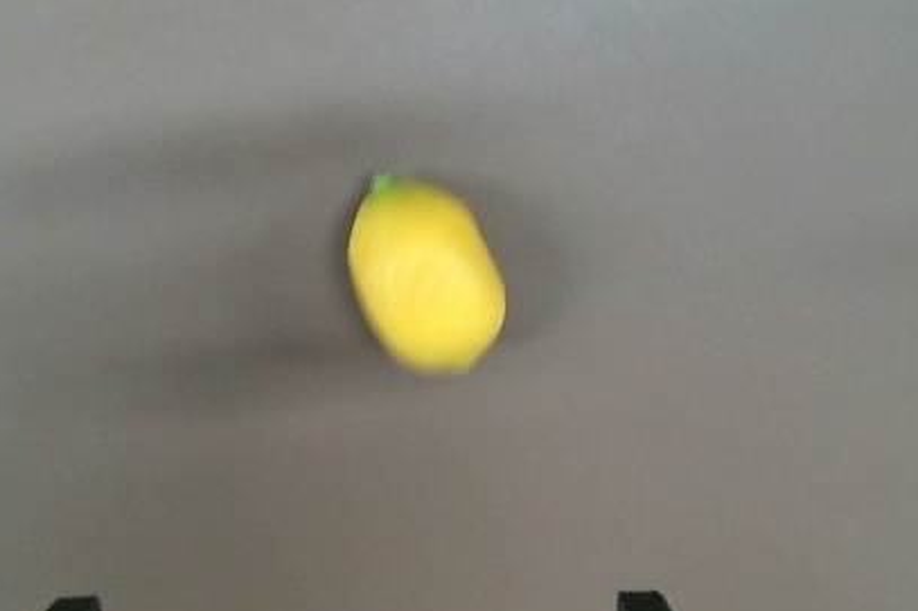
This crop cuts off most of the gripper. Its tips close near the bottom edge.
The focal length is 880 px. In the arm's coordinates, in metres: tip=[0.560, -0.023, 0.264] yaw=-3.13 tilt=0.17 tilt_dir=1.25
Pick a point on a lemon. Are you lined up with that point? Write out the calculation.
Lemon: at (427, 282)
Spot straight below the gripper: (416, 295)
Gap right in the image ≈ 0.004 m
Gap up in the image ≈ 0.005 m
Image right, in the arm's axes = (cos(yaw), sin(yaw)) = (cos(-3.13), sin(-3.13)) = (-1.000, -0.012)
Image up, in the arm's axes = (-sin(yaw), cos(yaw)) = (0.012, -1.000)
Move = gap right * image right + gap up * image up = 0.004 * (-1.000, -0.012) + 0.005 * (0.012, -1.000) = (-0.004, -0.005) m
Target = tip + move = (0.560, -0.023) + (-0.004, -0.005) = (0.556, -0.028) m
Distance to move = sqrt((-0.004)^2 + (-0.005)^2) = 0.006 m
Lined up (within 0.02 m)? 0.006 < 0.02, so yes
